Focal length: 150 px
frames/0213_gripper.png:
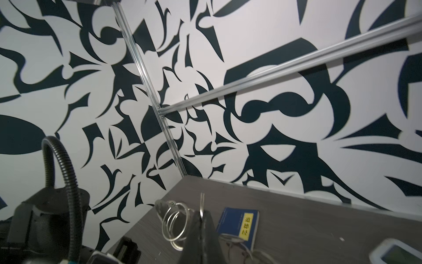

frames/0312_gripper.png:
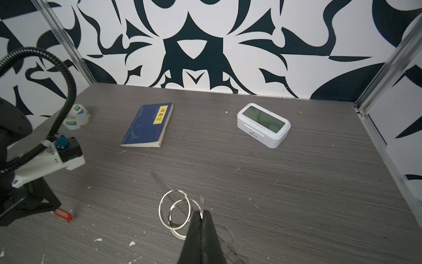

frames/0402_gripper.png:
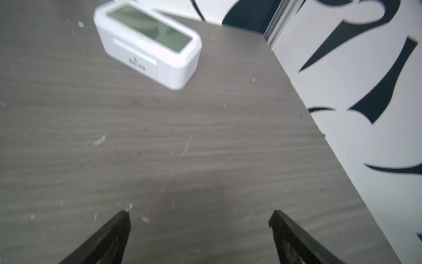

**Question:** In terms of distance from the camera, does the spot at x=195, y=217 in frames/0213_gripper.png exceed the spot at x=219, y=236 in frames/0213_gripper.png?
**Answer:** yes

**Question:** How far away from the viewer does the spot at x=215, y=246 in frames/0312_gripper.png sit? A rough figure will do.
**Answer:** Estimated at 0.06 meters.

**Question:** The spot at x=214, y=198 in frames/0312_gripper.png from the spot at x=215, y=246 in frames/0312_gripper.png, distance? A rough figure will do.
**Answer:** Just about 0.29 meters.

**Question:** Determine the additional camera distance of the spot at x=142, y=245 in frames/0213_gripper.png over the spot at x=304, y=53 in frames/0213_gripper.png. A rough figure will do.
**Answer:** by 0.18 meters

